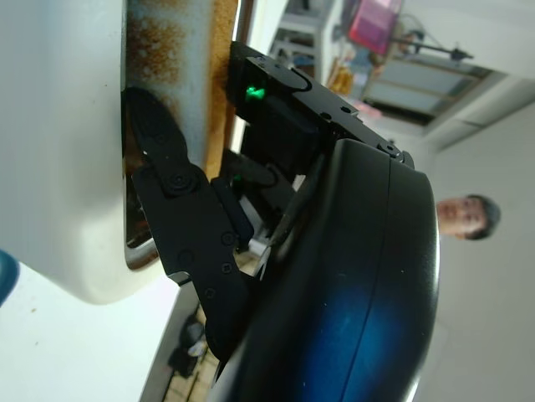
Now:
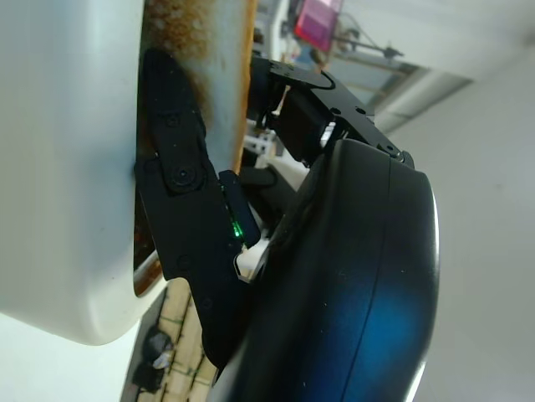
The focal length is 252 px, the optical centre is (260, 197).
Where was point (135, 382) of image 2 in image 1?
[170, 364]
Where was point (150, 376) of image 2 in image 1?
[184, 362]
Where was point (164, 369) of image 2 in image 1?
[197, 358]
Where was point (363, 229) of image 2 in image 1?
on the gripper
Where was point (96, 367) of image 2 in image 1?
[128, 340]
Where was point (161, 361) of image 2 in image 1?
[196, 349]
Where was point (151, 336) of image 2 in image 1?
[189, 324]
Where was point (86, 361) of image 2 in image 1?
[120, 333]
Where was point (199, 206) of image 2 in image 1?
moved
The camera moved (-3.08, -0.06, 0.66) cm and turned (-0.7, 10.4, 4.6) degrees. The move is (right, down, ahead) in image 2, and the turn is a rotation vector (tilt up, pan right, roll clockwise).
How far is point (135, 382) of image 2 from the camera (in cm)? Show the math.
Same point in image 1: (170, 364)
Lens distortion: small
With the camera's turn undone = (170, 364) rotated by (0.7, -10.4, -4.6) degrees = (131, 382)
Disparity in x = 131 - 135 = -4 px, too small to triangulate
Depth: about 257.0 cm
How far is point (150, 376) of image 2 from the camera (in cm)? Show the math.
Same point in image 1: (184, 362)
Lens distortion: small
With the camera's turn undone = (184, 362) rotated by (0.7, -10.4, -4.6) degrees = (146, 377)
Disparity in x = 146 - 150 = -4 px, too small to triangulate
Depth: about 256.9 cm
